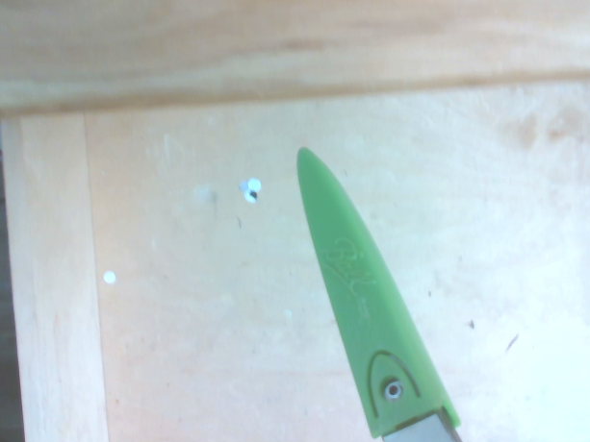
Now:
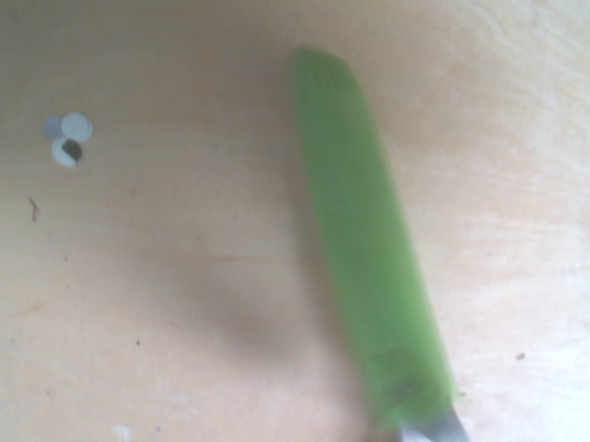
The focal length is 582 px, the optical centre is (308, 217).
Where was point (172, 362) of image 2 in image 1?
[306, 280]
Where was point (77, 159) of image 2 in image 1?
[256, 198]
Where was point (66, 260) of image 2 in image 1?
[256, 241]
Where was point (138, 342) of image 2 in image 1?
[290, 273]
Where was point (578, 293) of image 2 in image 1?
[479, 226]
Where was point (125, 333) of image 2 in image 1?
[284, 270]
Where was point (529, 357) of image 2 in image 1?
[462, 257]
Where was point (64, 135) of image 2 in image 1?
[249, 188]
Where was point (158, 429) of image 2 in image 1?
[303, 310]
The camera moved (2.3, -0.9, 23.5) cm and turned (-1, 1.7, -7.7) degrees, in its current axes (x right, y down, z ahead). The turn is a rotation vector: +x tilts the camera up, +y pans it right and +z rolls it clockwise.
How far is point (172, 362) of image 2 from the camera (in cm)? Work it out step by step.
Same point in image 1: (306, 280)
Lens distortion: small
Corrected for the turn = (306, 280) rotated by (1, -1.7, 7.7) degrees = (281, 268)
Parallax in x = 281 - 172 = 109 px
Pixels from centre = 281 - 308 = -27 px
Depth = (focal length * move right - pixels from centre * move ahead) / parallax = (582 * 2.3 - (-27) * 23.5) / 109 = (1338.6 - (-634.5)) / 109 = 1973.1 / 109 = 18.1 cm
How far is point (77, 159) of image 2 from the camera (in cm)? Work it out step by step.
Same point in image 1: (256, 198)
Lens distortion: small
Corrected for the turn = (256, 198) rotated by (1, -1.7, 7.7) degrees = (242, 180)
Parallax in x = 242 - 77 = 165 px
Pixels from centre = 242 - 308 = -66 px
Depth = (focal length * move right - pixels from centre * move ahead) / parallax = (582 * 2.3 - (-66) * 23.5) / 165 = (1338.6 - (-1551)) / 165 = 2889.6 / 165 = 17.5 cm
